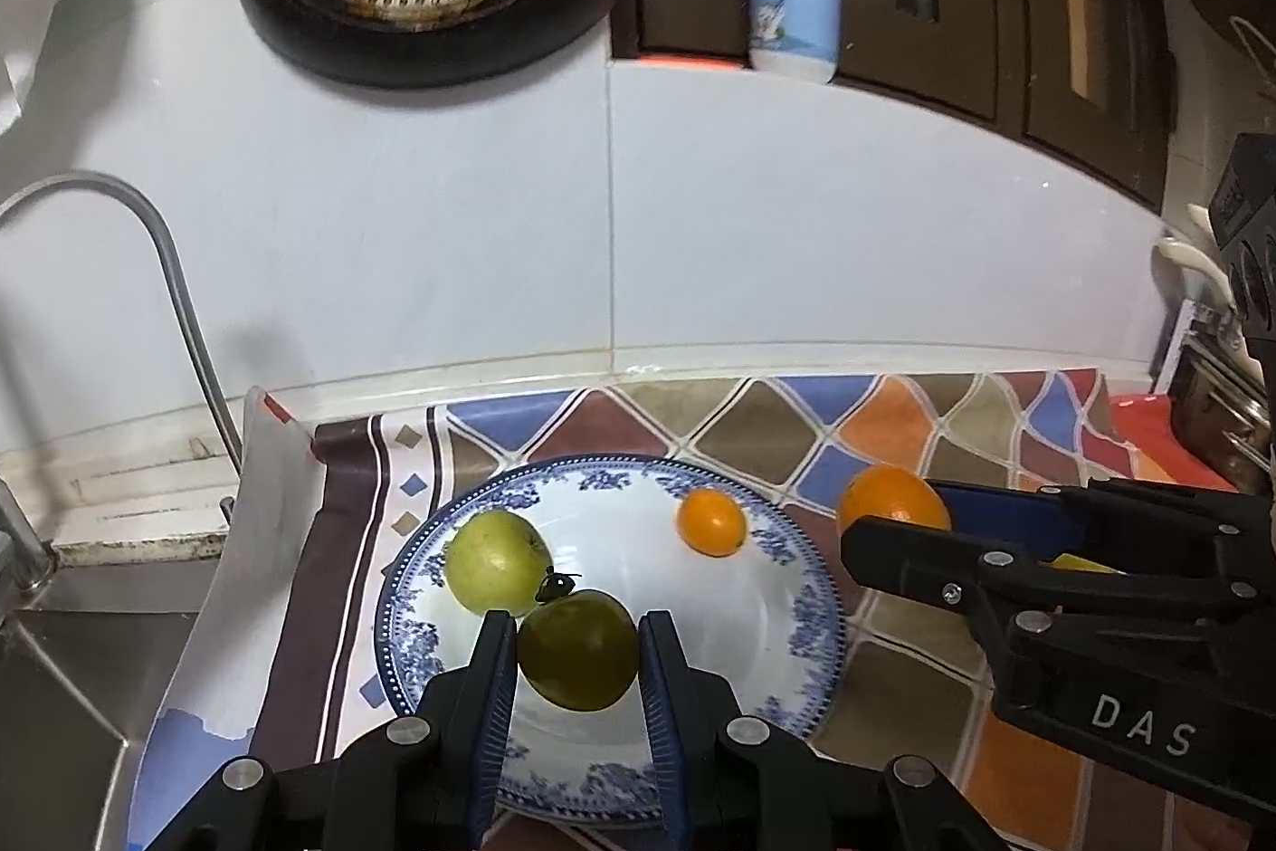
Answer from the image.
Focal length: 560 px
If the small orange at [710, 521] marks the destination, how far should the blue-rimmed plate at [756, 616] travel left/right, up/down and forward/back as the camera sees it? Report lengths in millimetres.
17mm to the left, 43mm up, 25mm forward

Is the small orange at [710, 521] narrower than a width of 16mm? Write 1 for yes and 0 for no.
0

